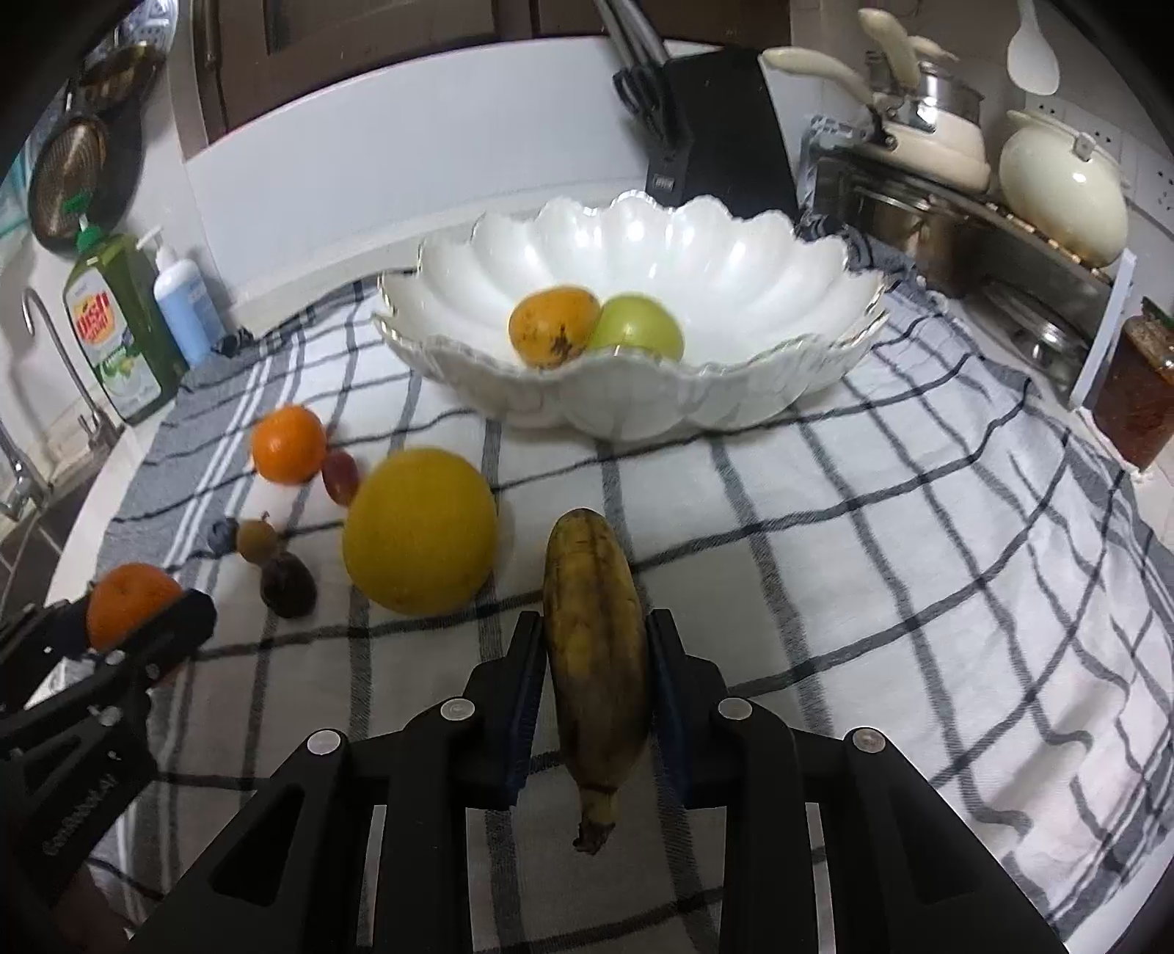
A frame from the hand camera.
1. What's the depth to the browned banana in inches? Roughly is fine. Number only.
4
